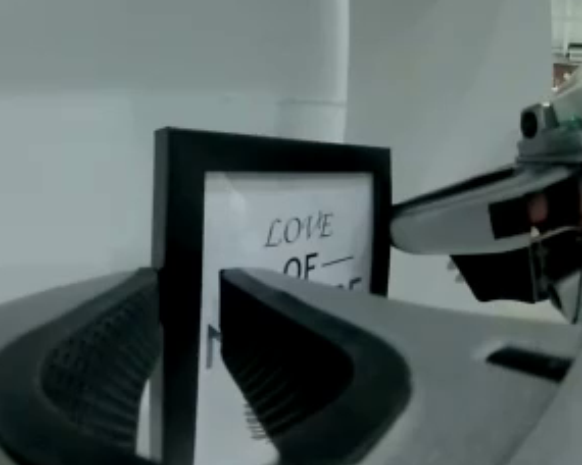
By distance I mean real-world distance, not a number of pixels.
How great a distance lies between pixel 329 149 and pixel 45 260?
0.231 meters

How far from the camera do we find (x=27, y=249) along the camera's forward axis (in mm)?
193

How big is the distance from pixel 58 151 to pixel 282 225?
186 mm

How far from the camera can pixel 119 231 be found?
0.810 ft

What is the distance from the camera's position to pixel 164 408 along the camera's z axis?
12.2cm

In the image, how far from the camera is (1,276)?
0.600 ft

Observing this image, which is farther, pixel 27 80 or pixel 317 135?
pixel 317 135

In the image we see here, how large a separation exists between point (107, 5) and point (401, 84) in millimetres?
338

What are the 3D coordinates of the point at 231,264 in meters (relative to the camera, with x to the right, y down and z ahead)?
(-0.022, 0.013, 0.122)

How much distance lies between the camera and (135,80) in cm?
20.9

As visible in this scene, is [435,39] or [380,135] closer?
[435,39]

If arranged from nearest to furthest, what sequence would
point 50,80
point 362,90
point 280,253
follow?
point 280,253 → point 50,80 → point 362,90

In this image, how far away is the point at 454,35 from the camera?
0.969 ft

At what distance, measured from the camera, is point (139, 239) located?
265 mm

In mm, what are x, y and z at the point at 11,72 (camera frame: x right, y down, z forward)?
(-193, -101, 136)

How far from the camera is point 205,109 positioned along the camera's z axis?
0.269 m

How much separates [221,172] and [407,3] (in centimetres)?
35.7

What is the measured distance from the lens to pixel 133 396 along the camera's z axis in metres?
0.094

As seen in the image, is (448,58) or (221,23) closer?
(221,23)

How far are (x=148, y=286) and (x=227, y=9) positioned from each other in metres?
0.278

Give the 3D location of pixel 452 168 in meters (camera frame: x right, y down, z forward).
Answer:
(0.186, -0.063, 0.353)

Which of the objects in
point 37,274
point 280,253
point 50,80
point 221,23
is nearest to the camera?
point 280,253

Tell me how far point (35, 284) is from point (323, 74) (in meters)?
0.400
